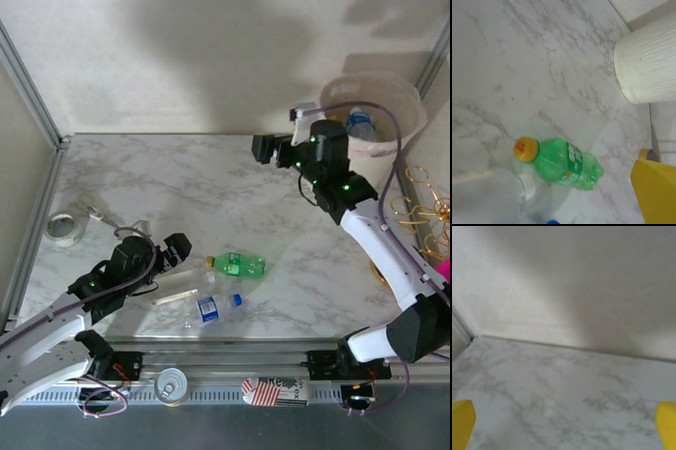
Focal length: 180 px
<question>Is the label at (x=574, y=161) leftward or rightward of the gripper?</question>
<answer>right</answer>
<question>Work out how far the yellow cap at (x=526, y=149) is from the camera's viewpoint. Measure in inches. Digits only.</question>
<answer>8.7</answer>
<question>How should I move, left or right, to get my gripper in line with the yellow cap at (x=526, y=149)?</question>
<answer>left</answer>
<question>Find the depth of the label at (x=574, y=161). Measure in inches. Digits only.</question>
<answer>9.9</answer>
